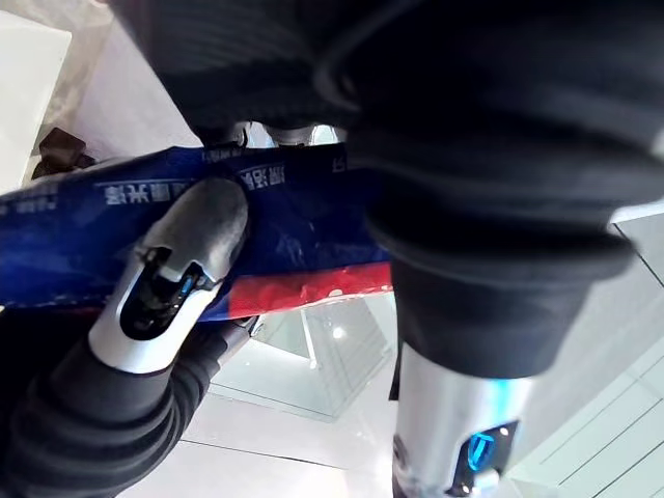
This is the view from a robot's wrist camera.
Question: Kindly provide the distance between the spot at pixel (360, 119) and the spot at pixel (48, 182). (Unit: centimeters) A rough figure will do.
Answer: about 13 centimeters

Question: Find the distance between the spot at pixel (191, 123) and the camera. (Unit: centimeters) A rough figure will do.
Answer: about 12 centimeters

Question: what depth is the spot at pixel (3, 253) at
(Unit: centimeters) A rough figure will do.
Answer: about 12 centimeters

